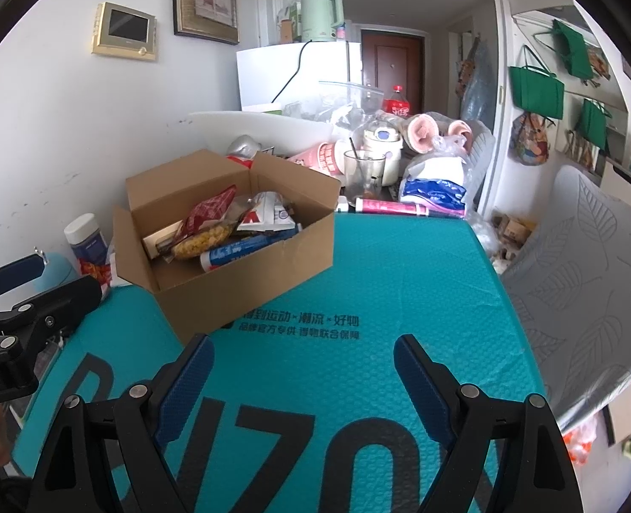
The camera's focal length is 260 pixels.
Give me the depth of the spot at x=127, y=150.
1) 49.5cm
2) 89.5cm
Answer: 1
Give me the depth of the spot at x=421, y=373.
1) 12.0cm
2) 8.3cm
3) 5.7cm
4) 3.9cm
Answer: 2
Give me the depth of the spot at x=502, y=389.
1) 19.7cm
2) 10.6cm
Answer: 1
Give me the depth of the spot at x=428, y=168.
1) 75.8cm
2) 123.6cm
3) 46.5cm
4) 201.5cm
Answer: 3
